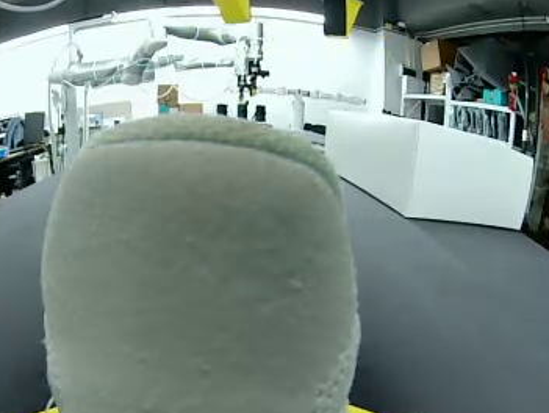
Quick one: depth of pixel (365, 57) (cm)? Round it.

464 cm

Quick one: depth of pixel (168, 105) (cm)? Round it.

406 cm

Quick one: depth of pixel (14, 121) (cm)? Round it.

259 cm

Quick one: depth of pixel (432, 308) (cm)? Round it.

23 cm

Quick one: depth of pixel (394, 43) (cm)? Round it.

457 cm

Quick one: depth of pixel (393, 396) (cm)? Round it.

14 cm

